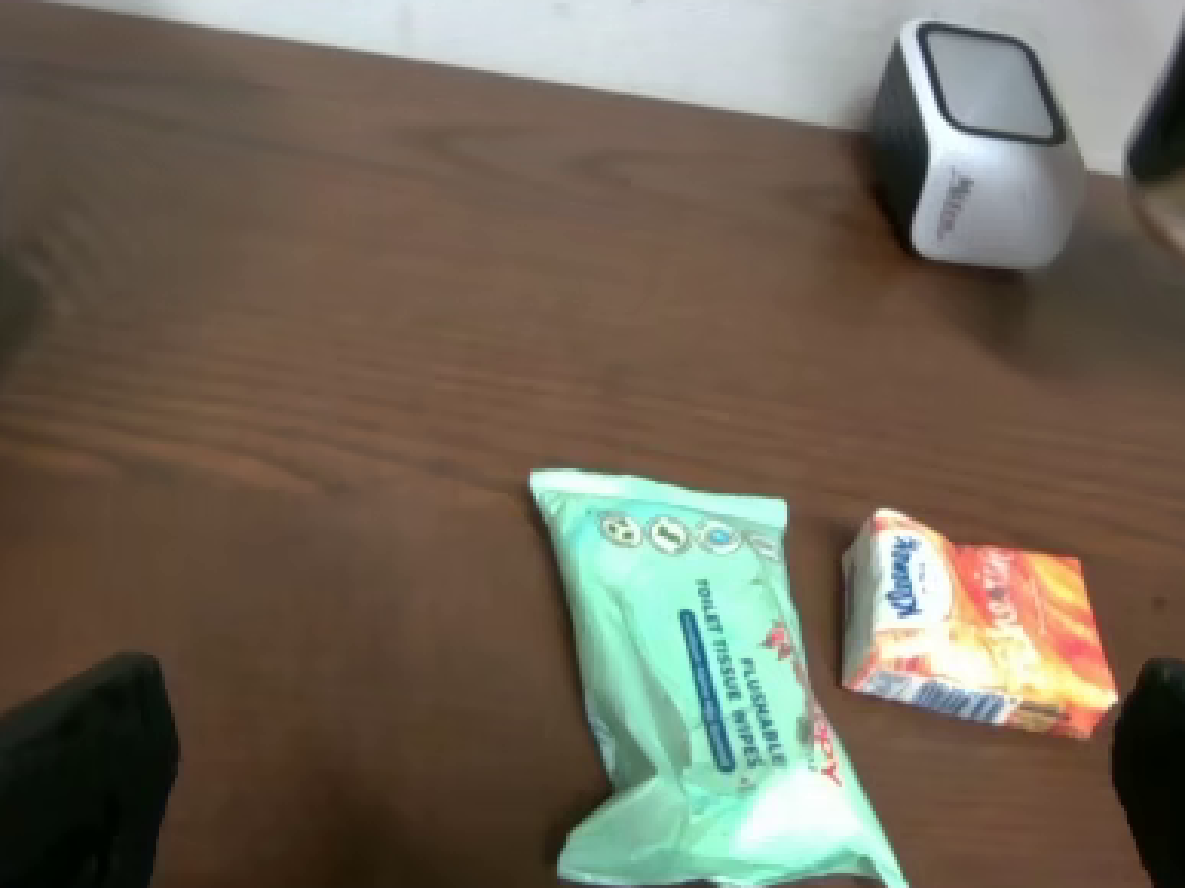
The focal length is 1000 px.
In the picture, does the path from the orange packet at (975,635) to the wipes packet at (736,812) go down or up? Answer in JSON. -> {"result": "down"}
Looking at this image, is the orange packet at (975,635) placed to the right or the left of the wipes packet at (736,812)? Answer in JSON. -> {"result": "right"}
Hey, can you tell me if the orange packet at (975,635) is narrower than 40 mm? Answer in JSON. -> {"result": false}
